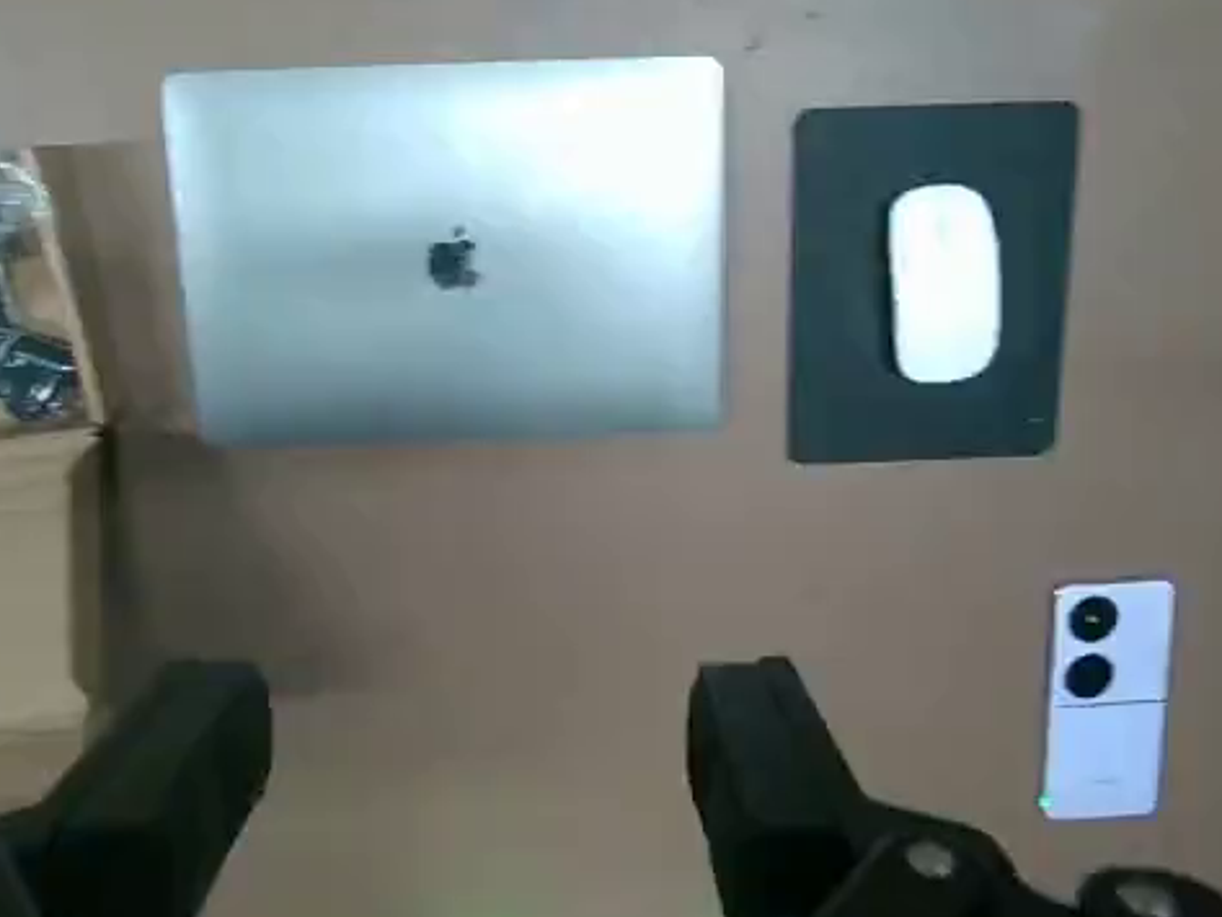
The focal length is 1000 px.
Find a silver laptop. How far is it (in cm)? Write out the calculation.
Position in the image: (437, 251)
Edge pixels: (181, 259), (723, 244)
Apparent size = √((723 − 181)² + (259 − 244)²) = 542 px
Actual size ≈ 30.7 cm
Depth = focal length × actual size ÷ apparent size = 1000 × 30.7 ÷ 542 = 56.6 cm
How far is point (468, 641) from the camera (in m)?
0.624
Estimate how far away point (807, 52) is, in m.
0.549
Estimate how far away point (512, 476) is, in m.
0.600
